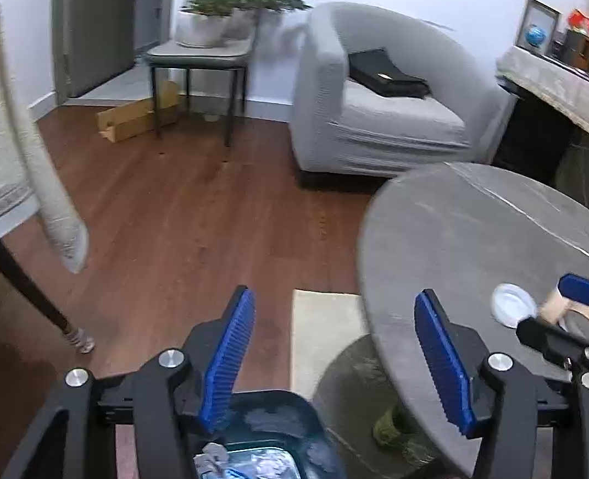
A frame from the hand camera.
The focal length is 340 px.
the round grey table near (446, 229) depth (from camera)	0.31 metres
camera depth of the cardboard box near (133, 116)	1.48 metres
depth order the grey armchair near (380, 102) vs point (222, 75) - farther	point (222, 75)
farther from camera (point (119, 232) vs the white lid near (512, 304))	point (119, 232)
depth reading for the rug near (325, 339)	0.80 metres
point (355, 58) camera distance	1.25 metres
